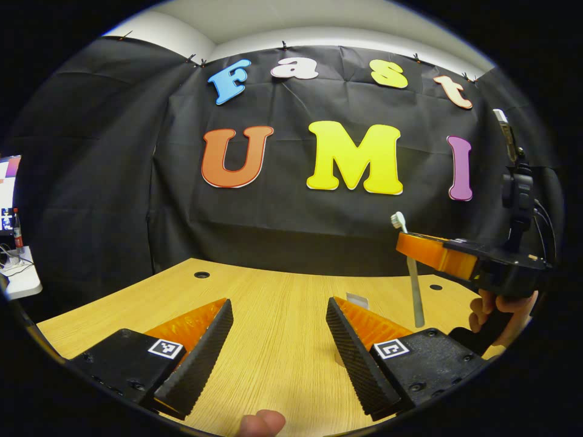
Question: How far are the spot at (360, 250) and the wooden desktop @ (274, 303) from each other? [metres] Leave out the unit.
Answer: 0.375

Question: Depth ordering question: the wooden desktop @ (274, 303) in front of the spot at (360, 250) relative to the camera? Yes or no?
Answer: yes

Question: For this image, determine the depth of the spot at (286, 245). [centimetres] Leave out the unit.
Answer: 67.3

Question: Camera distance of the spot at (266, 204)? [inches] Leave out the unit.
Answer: 26.6

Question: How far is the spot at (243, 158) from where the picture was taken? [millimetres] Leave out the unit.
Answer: 683

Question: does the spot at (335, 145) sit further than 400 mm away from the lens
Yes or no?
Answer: yes

